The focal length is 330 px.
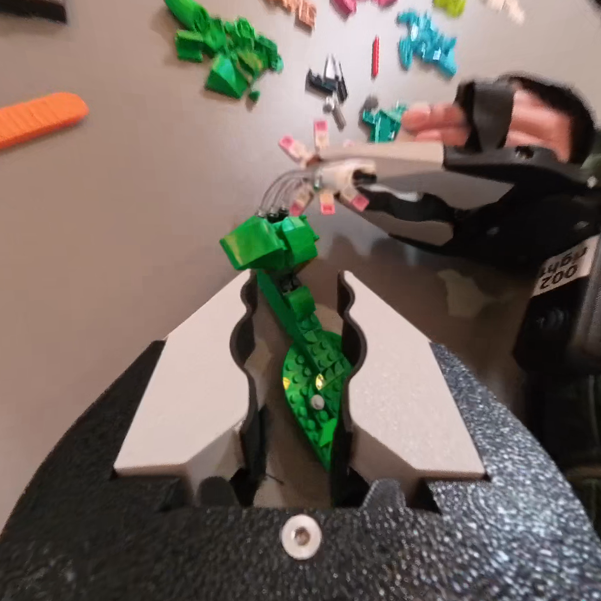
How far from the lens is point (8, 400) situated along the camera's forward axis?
14.2cm

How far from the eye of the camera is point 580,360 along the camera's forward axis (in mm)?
164

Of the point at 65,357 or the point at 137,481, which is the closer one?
the point at 137,481

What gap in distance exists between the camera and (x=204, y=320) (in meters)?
0.10

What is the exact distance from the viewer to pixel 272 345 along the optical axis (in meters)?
0.20

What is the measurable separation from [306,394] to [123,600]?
0.485 feet

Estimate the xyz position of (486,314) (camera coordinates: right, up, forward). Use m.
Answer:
(0.164, -0.013, 0.292)

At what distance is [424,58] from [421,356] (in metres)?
0.38

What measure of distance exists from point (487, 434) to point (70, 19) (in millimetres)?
292

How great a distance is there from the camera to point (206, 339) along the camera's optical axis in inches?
3.71

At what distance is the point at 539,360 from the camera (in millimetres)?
183

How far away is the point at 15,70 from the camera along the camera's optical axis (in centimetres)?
17.8

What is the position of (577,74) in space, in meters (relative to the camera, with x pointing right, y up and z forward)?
(0.425, 0.346, 0.519)

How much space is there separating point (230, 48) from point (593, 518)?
0.39 m

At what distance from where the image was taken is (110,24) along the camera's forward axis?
20.9 centimetres

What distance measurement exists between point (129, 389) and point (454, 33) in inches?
19.83

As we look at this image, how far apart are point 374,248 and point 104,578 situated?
240 millimetres

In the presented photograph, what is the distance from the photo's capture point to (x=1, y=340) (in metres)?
0.15

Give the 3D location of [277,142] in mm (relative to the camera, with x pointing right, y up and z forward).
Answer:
(-16, 114, 241)
